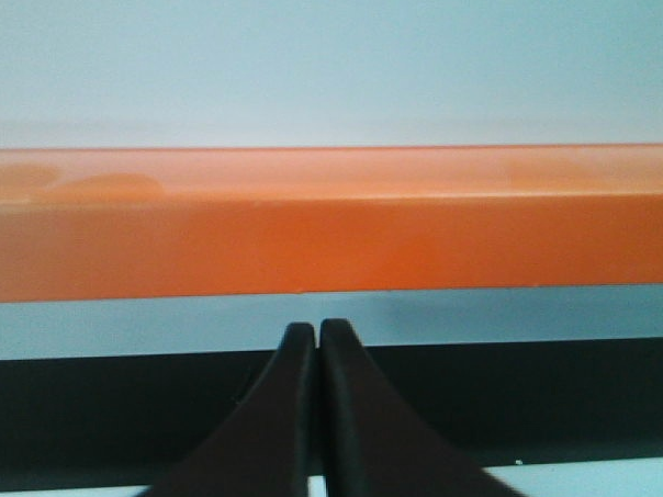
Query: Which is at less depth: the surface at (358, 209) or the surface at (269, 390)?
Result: the surface at (269, 390)
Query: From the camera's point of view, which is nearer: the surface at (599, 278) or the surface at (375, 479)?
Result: the surface at (375, 479)
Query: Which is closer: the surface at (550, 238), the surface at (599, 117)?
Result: the surface at (550, 238)
